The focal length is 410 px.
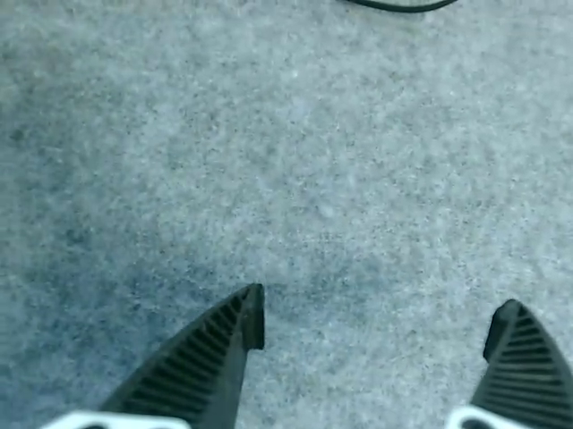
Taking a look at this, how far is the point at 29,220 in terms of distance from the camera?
0.160 meters

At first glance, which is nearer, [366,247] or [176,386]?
[176,386]

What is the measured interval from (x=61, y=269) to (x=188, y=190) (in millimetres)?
56

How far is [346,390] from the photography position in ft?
0.502

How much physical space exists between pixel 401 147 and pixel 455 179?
0.028 m

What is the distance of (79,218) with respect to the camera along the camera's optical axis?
0.532 feet

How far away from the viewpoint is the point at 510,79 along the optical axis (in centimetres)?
20.5

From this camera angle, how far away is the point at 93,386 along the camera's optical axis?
145 mm

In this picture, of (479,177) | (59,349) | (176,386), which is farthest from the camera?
(479,177)

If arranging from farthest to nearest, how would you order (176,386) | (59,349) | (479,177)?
(479,177)
(59,349)
(176,386)

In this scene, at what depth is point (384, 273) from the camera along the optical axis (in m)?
0.168

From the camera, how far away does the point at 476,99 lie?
0.654ft

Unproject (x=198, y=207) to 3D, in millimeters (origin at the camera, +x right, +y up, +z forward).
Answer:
(-35, 1, 168)

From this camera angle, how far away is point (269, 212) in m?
0.171

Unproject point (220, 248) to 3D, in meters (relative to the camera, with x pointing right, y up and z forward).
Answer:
(-0.025, -0.015, 0.164)

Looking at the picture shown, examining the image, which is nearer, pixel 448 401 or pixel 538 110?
pixel 448 401

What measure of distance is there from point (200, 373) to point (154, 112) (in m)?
0.126

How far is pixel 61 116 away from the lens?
0.573ft

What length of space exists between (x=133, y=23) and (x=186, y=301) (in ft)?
0.437

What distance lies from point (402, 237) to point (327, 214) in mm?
33

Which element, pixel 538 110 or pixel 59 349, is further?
pixel 538 110

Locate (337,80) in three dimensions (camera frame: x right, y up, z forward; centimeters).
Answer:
(2.6, 6.2, 19.5)

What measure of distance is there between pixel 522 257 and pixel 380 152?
3.00 inches
